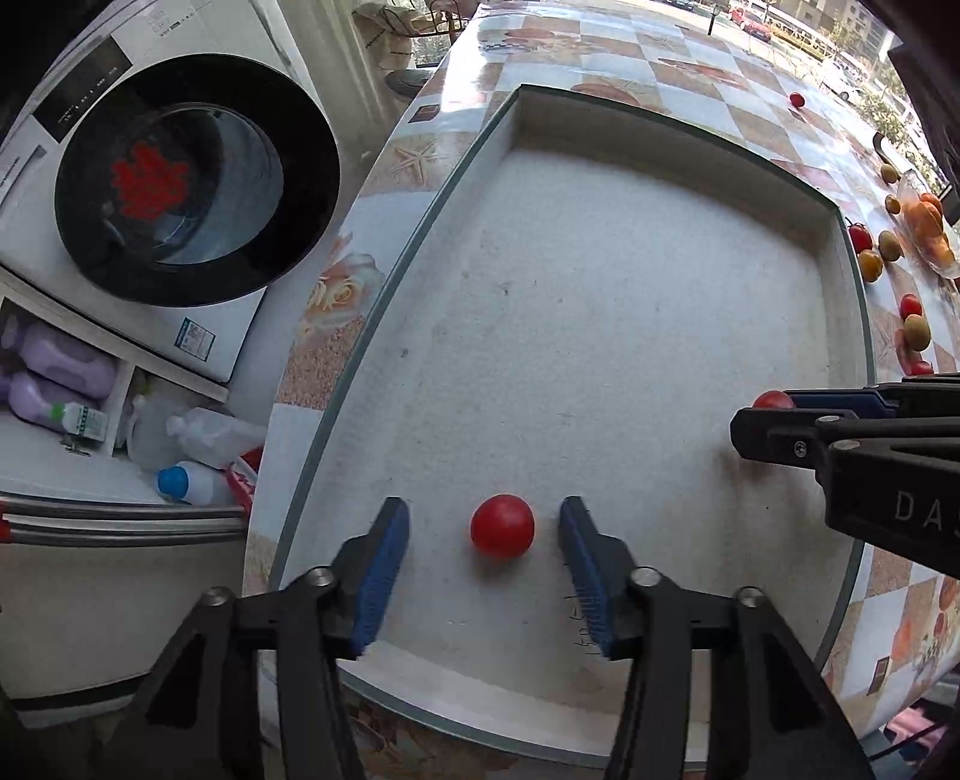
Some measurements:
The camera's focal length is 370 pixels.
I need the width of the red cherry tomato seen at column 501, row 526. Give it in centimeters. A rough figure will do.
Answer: 2 cm
